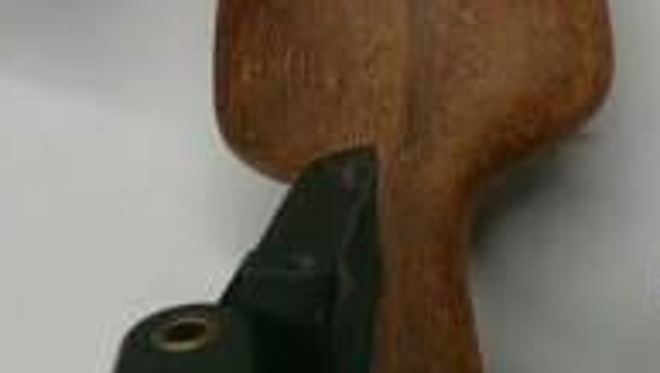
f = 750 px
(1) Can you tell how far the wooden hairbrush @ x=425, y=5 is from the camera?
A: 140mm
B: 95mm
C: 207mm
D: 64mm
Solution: A: 140mm
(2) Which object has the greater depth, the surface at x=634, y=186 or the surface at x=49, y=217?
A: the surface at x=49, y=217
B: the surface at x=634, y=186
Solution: A: the surface at x=49, y=217
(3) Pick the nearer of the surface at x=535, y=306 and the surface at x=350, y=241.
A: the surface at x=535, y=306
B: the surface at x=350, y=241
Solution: B: the surface at x=350, y=241
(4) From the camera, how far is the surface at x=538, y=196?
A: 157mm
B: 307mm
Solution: A: 157mm
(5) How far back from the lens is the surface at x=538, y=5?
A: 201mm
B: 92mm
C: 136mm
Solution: C: 136mm
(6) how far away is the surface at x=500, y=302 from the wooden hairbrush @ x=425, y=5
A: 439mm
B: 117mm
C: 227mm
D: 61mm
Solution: D: 61mm
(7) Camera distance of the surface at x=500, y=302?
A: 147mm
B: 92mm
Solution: A: 147mm
